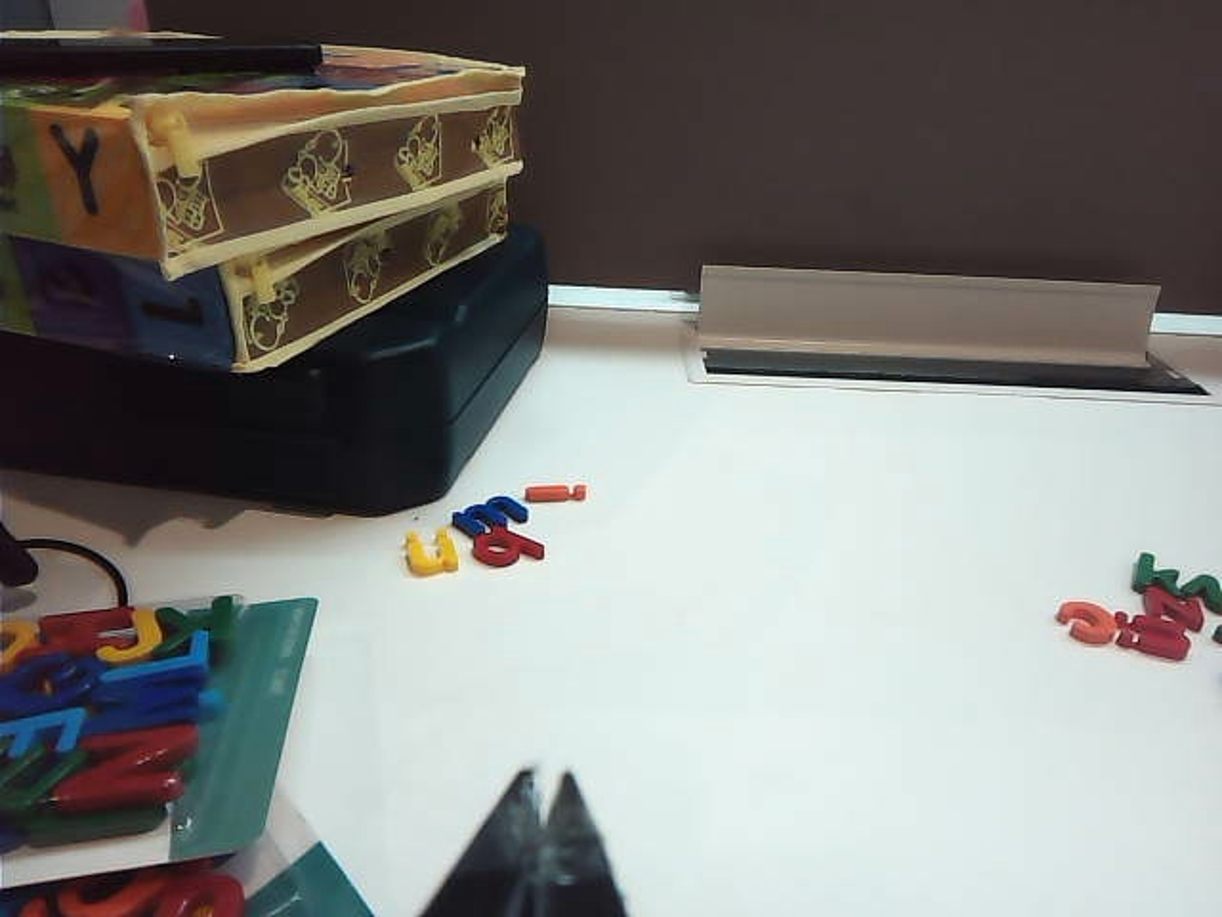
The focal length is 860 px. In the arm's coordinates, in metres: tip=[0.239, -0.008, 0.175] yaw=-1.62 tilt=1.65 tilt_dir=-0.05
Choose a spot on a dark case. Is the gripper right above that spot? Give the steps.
Dark case: at (363, 409)
Spot straight below the gripper: below the image
Gap right in the image ≈ -0.116 m
Gap up in the image ≈ 0.305 m
Image right, in the arm's axes = (cos(yaw), sin(yaw)) = (cos(-1.62), sin(-1.62)) = (-0.049, -0.999)
Image up, in the arm's axes = (-sin(yaw), cos(yaw)) = (0.999, -0.049)
Move = gap right * image right + gap up * image up = -0.116 * (-0.049, -0.999) + 0.305 * (0.999, -0.049) = (0.310, 0.101) m
New position = tip + move = (0.239, -0.008) + (0.310, 0.101) = (0.549, 0.093) m
Distance to move = sqrt(0.310^2 + 0.101^2) = 0.326 m
Lined up (within 0.02 m)? 0.326 >= 0.02, so no
